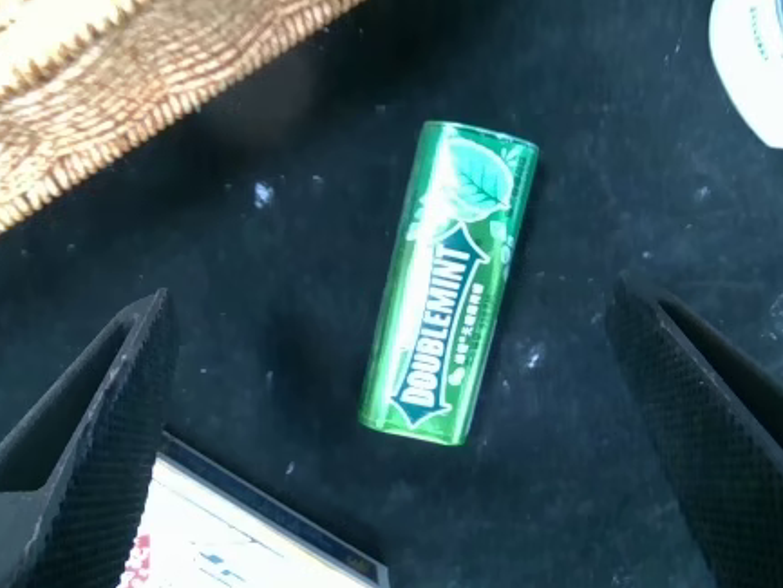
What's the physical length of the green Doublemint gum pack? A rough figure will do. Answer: 8 centimeters.
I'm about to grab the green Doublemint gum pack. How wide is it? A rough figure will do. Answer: 3 centimeters.
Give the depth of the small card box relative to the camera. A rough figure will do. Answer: 16 centimeters.
